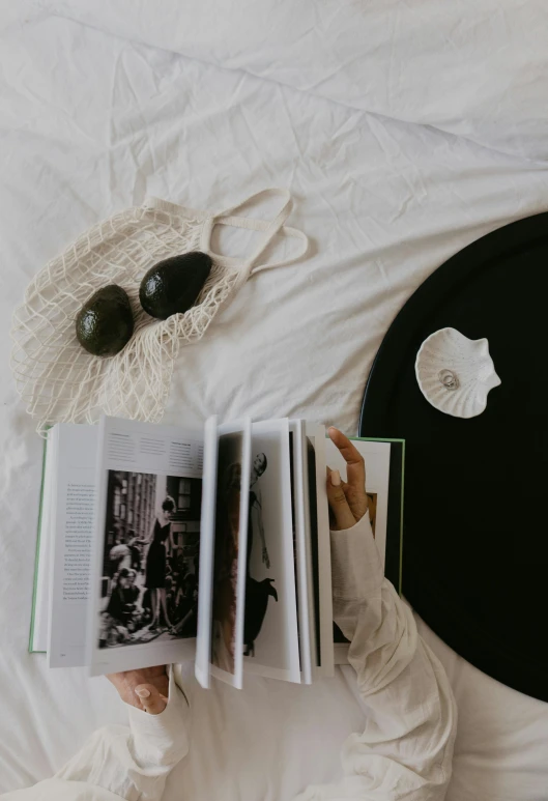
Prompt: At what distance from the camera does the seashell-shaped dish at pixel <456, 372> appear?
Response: Looks like 106.0 centimeters.

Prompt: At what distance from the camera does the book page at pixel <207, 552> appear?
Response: Looks like 86.3 centimeters.

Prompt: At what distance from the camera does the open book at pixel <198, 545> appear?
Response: Looks like 93.9 centimeters.

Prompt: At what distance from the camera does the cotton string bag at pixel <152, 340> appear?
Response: Looks like 108.1 centimeters.

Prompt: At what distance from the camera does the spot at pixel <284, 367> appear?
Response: Looks like 108.8 centimeters.

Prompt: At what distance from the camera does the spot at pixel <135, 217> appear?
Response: Looks like 114.3 centimeters.

